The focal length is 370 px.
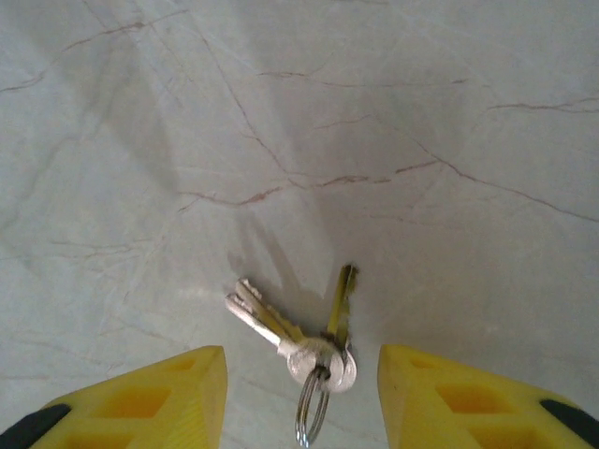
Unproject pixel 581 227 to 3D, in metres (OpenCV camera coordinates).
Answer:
(0.064, 0.000, 0.081)

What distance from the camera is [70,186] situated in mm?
113

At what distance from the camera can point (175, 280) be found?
112 mm

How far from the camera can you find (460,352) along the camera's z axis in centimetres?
9.6

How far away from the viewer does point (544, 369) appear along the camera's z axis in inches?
3.62

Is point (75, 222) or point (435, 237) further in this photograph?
point (75, 222)

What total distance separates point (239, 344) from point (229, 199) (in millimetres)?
45

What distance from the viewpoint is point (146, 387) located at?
0.235 feet

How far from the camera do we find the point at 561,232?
8.3 centimetres

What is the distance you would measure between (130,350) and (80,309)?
2.3 cm

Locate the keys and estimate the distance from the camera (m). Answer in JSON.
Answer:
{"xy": [281, 335], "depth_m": 0.105}

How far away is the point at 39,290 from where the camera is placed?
5.03 inches

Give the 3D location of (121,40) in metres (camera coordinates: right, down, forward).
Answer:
(-0.046, -0.049, 0.096)

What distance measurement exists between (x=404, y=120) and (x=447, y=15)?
0.89 inches

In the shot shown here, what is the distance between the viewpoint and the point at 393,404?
0.260ft

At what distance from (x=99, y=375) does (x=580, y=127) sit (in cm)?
16.1

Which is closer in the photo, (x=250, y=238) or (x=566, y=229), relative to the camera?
(x=566, y=229)

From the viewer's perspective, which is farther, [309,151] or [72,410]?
[309,151]
